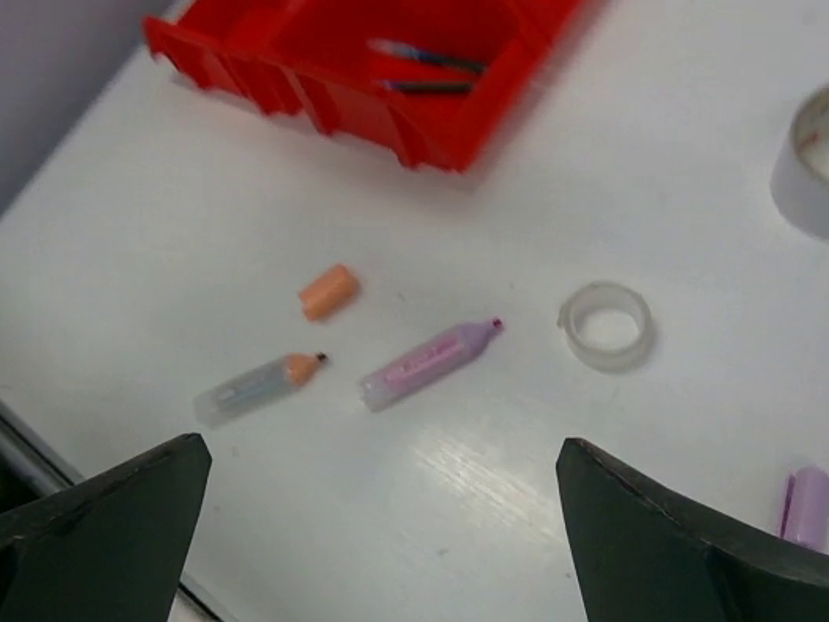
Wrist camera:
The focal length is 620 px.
If the gripper moves 0.09 m in the direction it points, is it still short of the orange-tipped marker at pixel [256, 388], or not?
Answer:
yes
Is the purple marker at pixel [429, 362] still farther away than 0.44 m along the line the tool tip is pointing?
Answer:
no
Would the gripper have to move left or right to meet the orange-tipped marker at pixel [256, 388]?
Answer:
left
Work out how far left or right the purple marker at pixel [429, 362] is from the claw. No need to be exact.
Answer:
right 0.02 m
